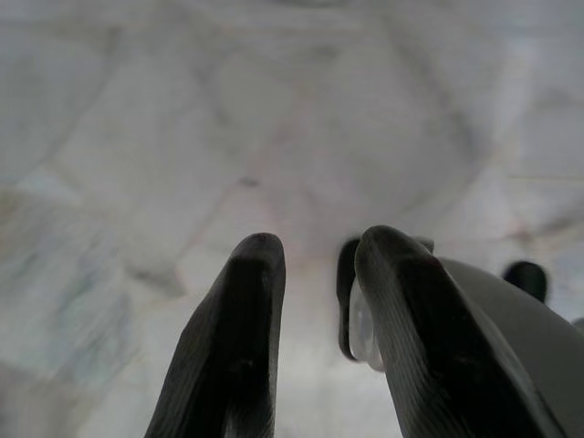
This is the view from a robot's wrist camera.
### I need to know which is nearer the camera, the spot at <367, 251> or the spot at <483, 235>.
The spot at <367, 251>

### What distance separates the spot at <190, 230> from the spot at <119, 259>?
149 mm

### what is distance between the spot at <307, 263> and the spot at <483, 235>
294 mm

